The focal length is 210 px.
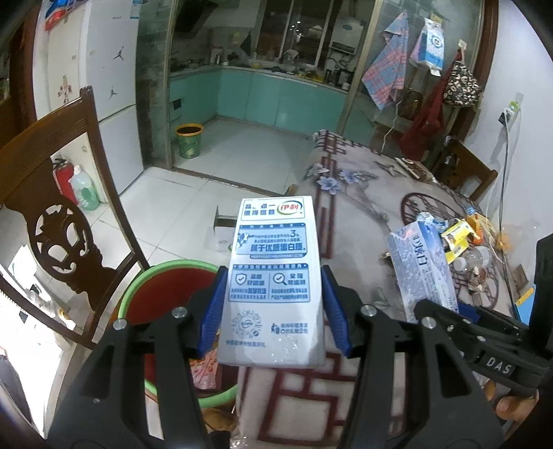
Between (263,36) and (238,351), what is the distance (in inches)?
133.33

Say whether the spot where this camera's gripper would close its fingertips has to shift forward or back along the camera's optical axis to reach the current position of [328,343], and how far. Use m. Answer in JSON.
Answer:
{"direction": "forward", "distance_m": 0.090}

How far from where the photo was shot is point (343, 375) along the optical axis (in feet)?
0.622

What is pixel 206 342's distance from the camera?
0.068 meters

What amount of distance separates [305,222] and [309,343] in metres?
0.072

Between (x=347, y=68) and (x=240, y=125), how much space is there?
167.9 cm

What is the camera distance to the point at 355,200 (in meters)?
0.452

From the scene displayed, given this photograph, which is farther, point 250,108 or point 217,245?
point 250,108

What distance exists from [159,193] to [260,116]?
68.29 inches

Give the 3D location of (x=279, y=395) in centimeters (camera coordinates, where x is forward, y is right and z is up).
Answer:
(16.4, 0.5, -18.6)

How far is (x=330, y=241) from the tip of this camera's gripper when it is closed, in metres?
0.235

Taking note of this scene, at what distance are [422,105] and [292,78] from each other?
69.41 inches

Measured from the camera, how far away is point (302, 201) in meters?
0.143

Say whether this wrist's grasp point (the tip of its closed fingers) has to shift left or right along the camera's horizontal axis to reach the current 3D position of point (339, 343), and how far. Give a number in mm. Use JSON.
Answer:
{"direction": "right", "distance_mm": 26}

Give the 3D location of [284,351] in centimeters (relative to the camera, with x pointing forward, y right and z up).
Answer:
(8.6, 0.4, -6.3)

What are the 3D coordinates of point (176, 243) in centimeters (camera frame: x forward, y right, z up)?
(114.9, -58.3, -15.5)

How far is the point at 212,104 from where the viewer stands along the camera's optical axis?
92.98 inches

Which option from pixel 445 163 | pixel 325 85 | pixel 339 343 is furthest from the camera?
pixel 325 85

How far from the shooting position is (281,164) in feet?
6.535

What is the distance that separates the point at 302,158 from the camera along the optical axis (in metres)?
2.172

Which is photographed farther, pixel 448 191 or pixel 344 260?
pixel 448 191

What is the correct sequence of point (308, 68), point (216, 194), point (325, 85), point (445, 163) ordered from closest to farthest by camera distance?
point (445, 163) < point (216, 194) < point (325, 85) < point (308, 68)

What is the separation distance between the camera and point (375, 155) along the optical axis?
0.703m

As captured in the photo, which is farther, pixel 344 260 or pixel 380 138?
pixel 380 138

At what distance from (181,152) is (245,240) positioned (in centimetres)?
194.0

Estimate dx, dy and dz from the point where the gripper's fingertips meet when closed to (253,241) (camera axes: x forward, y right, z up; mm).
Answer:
(-5, -13, 20)

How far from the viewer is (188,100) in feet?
5.935
